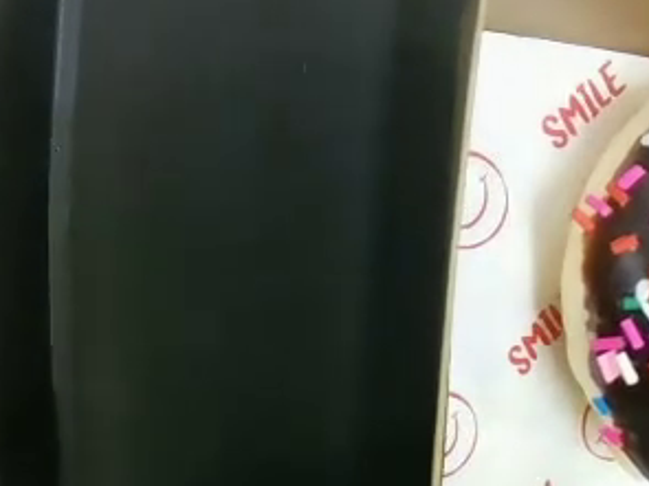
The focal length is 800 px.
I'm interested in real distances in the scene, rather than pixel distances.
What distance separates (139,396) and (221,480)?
0.023 metres

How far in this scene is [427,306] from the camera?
0.486 feet

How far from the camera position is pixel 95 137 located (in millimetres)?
139

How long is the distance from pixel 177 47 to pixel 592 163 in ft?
0.251

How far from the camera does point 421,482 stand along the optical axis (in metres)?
0.153

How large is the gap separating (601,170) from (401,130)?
3.6cm

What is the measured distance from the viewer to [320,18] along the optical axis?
0.136 m

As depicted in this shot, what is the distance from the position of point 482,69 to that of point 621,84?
0.026m

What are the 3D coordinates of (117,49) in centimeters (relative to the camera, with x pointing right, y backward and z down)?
(-3.6, -13.6, -3.5)

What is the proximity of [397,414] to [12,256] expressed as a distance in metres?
0.079

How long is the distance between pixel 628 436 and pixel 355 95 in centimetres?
7.6

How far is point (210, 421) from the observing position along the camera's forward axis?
0.490 ft

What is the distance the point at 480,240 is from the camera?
0.142m

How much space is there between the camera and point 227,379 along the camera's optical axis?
0.148 metres

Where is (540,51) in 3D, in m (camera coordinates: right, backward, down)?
(0.038, -0.139, -0.035)

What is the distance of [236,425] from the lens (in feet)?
0.492

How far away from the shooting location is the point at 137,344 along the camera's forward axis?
0.478 feet

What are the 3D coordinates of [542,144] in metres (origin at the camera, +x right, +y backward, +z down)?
(0.039, -0.140, -0.018)
